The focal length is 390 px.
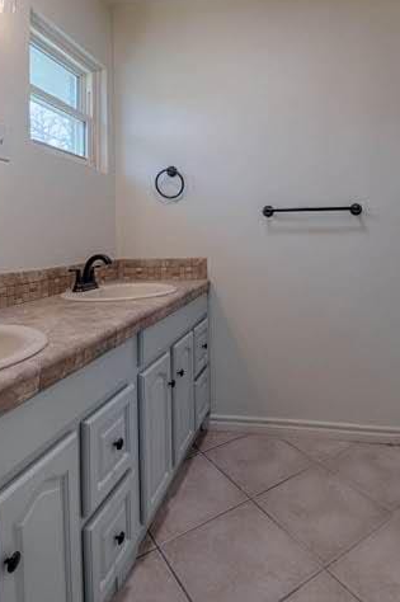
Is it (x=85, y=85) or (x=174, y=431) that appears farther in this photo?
(x=85, y=85)

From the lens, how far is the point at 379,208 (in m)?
1.81

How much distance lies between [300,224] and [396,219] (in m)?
0.47

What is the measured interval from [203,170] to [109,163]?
1.69ft

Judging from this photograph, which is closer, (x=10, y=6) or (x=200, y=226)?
(x=10, y=6)

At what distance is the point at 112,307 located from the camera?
134cm

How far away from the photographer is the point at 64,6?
5.67 feet

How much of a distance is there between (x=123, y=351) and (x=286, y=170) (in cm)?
127

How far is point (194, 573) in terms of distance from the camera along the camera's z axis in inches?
50.7

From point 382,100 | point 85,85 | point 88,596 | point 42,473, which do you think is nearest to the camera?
point 42,473

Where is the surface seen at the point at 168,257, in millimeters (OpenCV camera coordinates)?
(-159, -246, 2143)

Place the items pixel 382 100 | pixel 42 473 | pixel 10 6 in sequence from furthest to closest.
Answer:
1. pixel 382 100
2. pixel 10 6
3. pixel 42 473

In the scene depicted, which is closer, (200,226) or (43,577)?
(43,577)

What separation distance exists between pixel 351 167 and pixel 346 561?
1630mm

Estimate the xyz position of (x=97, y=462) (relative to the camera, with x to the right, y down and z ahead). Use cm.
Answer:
(-25, 40, 104)

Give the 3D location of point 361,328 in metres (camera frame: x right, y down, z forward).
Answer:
(0.83, 0.13, 1.90)

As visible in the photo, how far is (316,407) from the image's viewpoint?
6.66 feet

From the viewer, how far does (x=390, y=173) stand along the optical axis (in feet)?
5.81

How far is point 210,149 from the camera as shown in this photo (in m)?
2.00

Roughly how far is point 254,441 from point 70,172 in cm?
159

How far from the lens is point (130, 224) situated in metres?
2.19

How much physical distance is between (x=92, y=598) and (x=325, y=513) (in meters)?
0.87

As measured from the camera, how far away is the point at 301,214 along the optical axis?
191 cm
